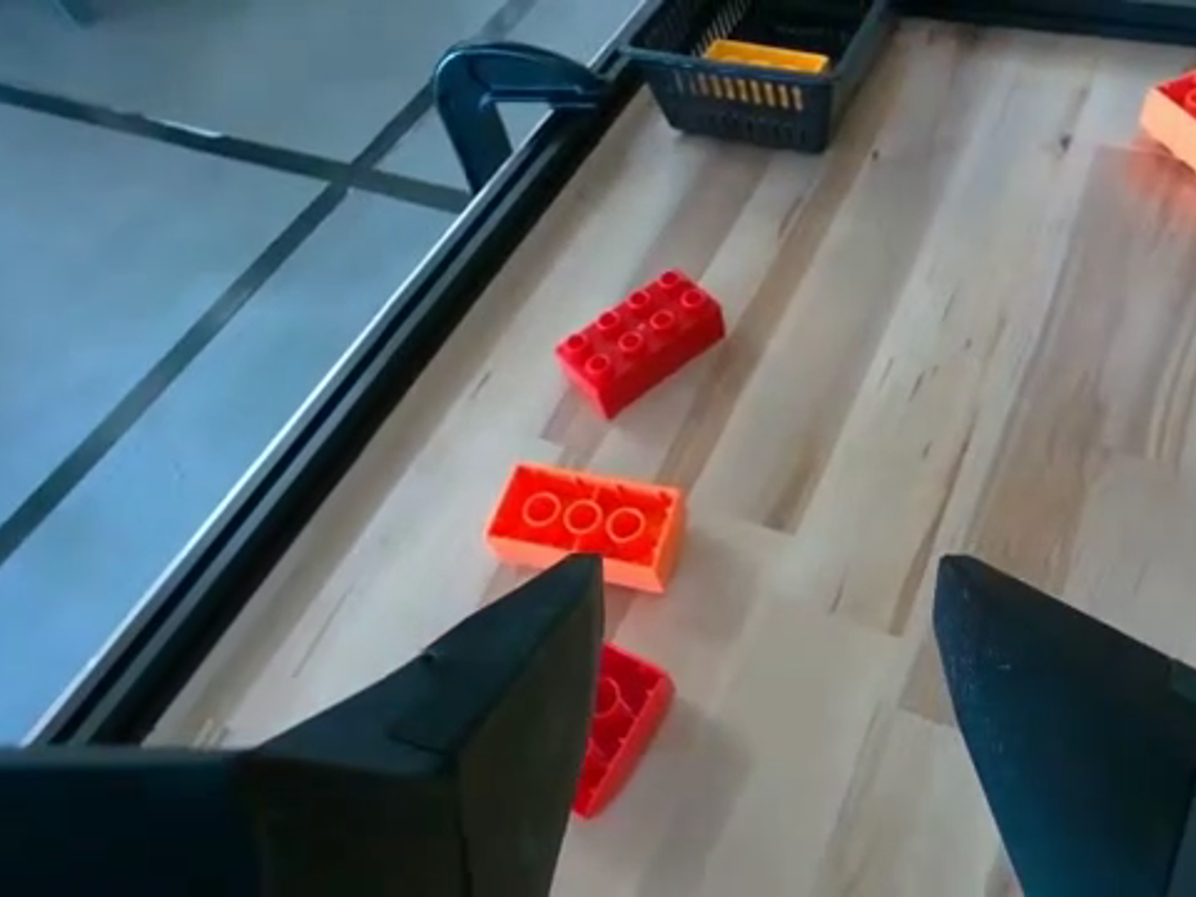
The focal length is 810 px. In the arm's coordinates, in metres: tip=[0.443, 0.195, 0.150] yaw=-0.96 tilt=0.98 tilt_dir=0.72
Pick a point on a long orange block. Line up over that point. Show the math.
Long orange block: at (569, 512)
Spot straight below the gripper: (831, 830)
Gap right in the picture ≈ -0.082 m
Gap up in the picture ≈ 0.100 m
Picture right, in the arm's axes = (cos(yaw), sin(yaw)) = (cos(-0.96), sin(-0.96)) = (0.574, -0.819)
Picture up, in the arm's axes = (-sin(yaw), cos(yaw)) = (0.819, 0.574)
Move = gap right × picture right + gap up × picture up = -0.082 × (0.574, -0.819) + 0.100 × (0.819, 0.574) = (0.035, 0.125) m
New position = tip + move = (0.443, 0.195) + (0.035, 0.125) = (0.478, 0.320) m
Length of the move = √(0.035² + 0.125²) = 0.130 m
Lined up to begin with (within 0.02 m)? 0.130 ≥ 0.02, so no
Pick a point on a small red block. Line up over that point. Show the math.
Small red block: at (664, 325)
Spot straight below the gripper: (831, 830)
Gap right in the picture ≈ -0.051 m
Gap up in the picture ≈ 0.183 m
Picture right, in the arm's axes = (cos(yaw), sin(yaw)) = (cos(-0.96), sin(-0.96)) = (0.574, -0.819)
Picture up, in the arm's axes = (-sin(yaw), cos(yaw)) = (0.819, 0.574)
Move = gap right × picture right + gap up × picture up = -0.051 × (0.574, -0.819) + 0.183 × (0.819, 0.574) = (0.121, 0.147) m
New position = tip + move = (0.443, 0.195) + (0.121, 0.147) = (0.564, 0.342) m
Length of the move = √(0.121² + 0.147²) = 0.190 m
Lined up to begin with (within 0.02 m)? 0.190 ≥ 0.02, so no
